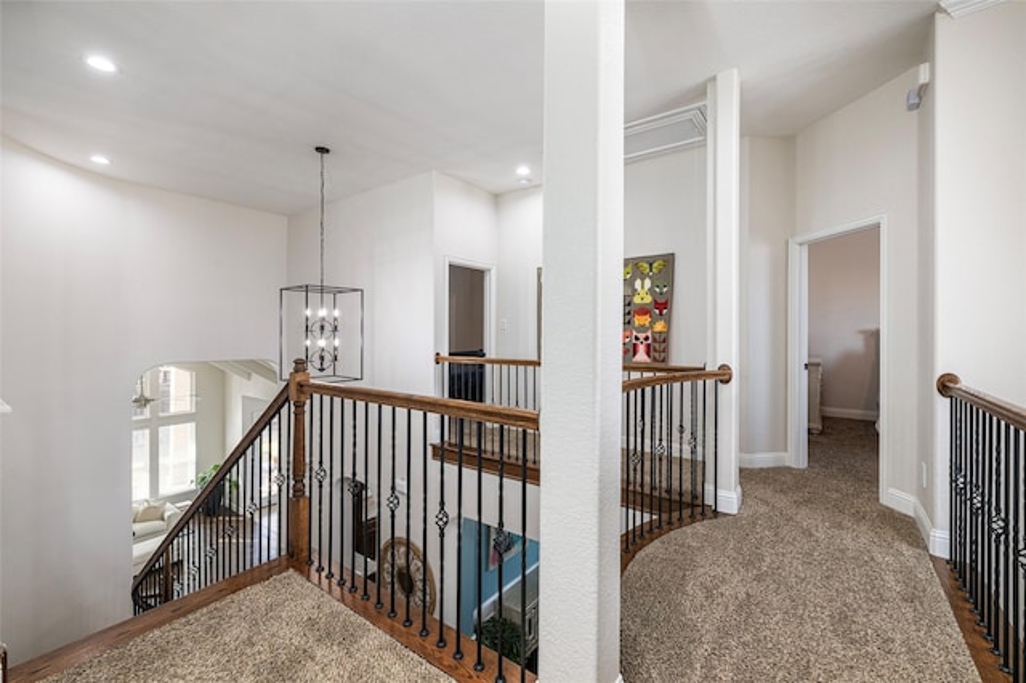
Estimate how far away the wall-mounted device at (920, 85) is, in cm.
280.7
